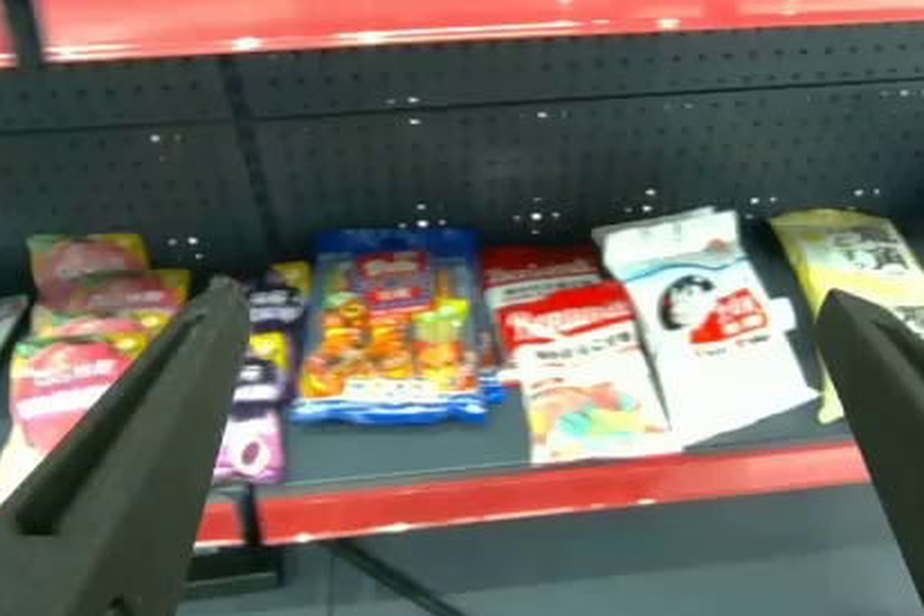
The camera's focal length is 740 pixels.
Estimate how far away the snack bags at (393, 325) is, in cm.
67.7
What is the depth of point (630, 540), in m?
0.97
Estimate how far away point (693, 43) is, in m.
0.65
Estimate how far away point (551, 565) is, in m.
0.95
